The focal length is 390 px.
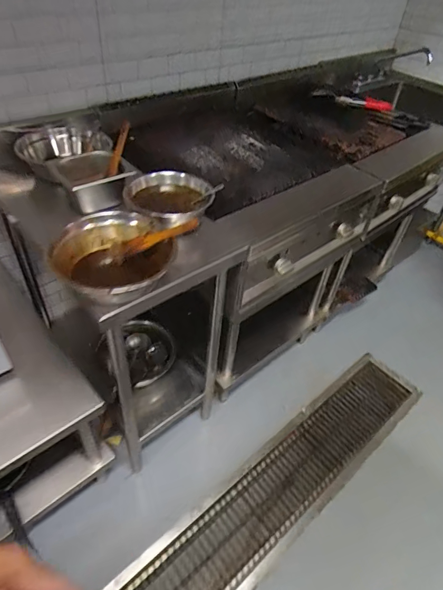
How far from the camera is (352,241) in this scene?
1.36m

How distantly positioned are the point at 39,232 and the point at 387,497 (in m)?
1.44

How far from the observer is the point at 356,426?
1.50 meters

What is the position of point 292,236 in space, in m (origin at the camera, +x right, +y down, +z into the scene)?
(0.186, -0.154, 1.022)

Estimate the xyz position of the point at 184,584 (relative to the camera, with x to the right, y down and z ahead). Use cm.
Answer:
(-11.4, 88.6, 119.1)

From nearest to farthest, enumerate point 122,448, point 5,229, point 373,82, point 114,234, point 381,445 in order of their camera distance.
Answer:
point 114,234 → point 5,229 → point 122,448 → point 381,445 → point 373,82

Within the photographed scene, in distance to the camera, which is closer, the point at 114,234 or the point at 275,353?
the point at 114,234

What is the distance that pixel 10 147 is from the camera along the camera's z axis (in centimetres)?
118.1

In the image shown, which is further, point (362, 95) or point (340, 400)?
point (362, 95)

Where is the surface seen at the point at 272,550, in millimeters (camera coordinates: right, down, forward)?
(157, 788, 1200)

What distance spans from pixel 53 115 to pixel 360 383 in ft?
5.03

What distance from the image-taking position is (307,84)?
1.90 metres

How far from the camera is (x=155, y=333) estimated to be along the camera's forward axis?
143.2 cm

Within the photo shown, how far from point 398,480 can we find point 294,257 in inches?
34.16

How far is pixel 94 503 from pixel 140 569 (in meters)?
0.35

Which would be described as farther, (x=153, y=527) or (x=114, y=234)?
(x=153, y=527)

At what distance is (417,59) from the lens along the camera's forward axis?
2.05 m

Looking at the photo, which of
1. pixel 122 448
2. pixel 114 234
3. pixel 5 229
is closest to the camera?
pixel 114 234

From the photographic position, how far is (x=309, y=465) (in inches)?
54.68

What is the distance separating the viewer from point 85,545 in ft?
4.47

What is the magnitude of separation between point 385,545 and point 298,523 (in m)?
0.26

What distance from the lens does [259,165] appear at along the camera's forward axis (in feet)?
4.39

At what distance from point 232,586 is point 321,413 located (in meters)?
0.66
